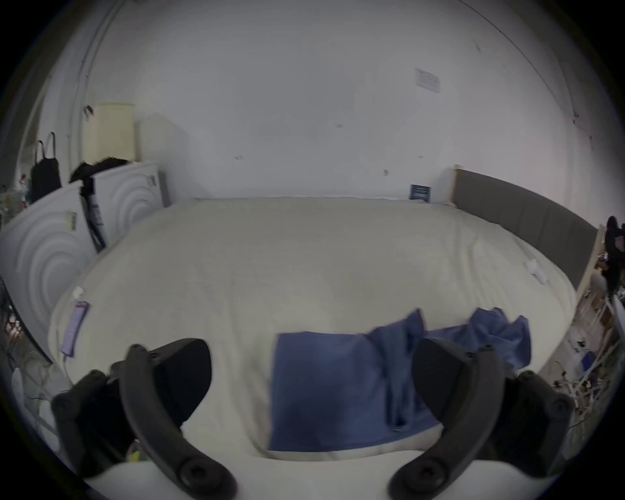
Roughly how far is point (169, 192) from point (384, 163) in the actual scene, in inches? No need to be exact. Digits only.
63
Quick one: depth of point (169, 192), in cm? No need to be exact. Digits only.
110
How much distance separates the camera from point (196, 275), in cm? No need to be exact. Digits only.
38
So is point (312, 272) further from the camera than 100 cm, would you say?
No.
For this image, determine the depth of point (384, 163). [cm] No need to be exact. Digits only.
111
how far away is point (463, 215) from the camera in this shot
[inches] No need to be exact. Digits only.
35
